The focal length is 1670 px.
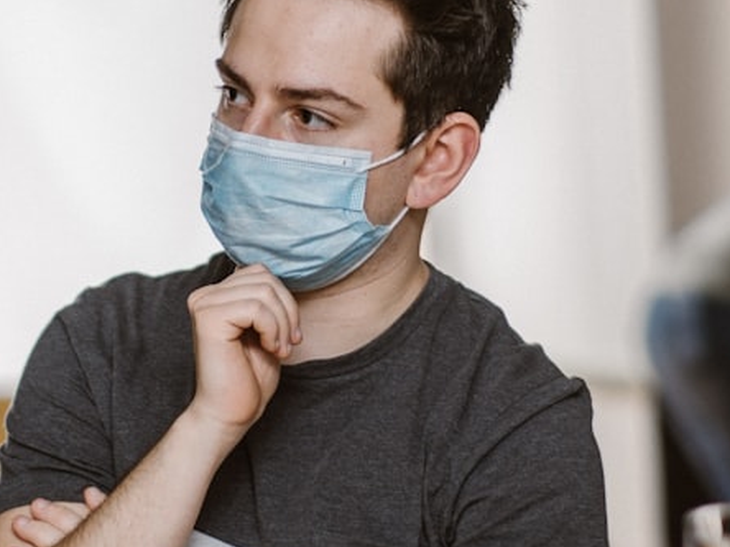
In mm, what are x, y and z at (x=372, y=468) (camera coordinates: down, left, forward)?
(196, -7, 1689)

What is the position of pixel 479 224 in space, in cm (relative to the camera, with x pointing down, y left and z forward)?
(-14, -32, 467)

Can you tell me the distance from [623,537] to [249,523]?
331 cm

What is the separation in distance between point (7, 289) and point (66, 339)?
2.91 m

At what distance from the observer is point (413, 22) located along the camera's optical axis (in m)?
1.79

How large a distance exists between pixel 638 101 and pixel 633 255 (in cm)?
44

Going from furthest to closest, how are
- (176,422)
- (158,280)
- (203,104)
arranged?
(203,104) → (158,280) → (176,422)

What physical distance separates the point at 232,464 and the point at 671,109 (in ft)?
10.9

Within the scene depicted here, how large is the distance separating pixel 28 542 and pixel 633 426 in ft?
11.0

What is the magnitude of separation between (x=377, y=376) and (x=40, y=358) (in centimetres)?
37

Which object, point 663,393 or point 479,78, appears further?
point 663,393

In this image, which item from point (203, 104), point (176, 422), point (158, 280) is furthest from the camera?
point (203, 104)

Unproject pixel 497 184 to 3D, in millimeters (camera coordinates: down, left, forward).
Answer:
(-247, -368, 4662)

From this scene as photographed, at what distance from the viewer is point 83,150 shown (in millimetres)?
4586

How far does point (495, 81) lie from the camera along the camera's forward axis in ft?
6.27

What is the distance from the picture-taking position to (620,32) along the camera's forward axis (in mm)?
4692

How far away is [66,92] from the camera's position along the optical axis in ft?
14.9

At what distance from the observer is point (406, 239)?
5.97 feet

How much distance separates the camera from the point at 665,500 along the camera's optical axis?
15.9ft

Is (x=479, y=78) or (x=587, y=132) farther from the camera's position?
(x=587, y=132)

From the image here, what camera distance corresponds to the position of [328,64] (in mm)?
1733

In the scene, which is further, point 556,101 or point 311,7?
point 556,101

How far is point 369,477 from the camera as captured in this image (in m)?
1.68
